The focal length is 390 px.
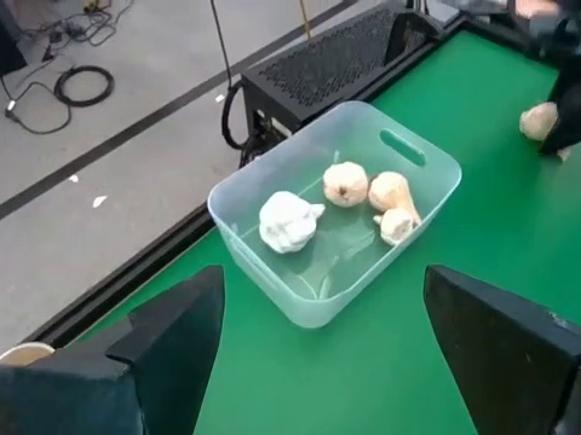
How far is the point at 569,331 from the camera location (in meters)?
0.066

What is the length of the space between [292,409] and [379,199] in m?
0.209

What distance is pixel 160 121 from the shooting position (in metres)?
1.761

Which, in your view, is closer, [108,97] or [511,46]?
[511,46]

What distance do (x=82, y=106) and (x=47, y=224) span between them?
0.671m

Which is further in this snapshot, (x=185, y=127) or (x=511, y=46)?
(x=185, y=127)

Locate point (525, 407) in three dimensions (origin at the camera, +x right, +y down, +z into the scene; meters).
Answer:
(0.041, 0.033, 0.067)

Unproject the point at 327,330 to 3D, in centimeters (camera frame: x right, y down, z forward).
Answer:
(3.3, 10.1, 34.7)

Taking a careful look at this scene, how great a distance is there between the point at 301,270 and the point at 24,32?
2674mm

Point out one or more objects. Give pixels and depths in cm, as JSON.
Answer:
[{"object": "tub", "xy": [335, 230], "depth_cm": 40.8}]

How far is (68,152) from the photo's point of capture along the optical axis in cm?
165.0

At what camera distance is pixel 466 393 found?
87 millimetres

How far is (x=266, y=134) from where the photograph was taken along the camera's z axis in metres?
1.063

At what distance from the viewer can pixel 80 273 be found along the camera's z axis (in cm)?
131.4

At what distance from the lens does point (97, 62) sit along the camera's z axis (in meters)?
2.051

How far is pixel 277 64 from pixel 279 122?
0.528 feet

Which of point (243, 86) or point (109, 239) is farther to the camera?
point (109, 239)

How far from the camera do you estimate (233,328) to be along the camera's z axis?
34.8cm
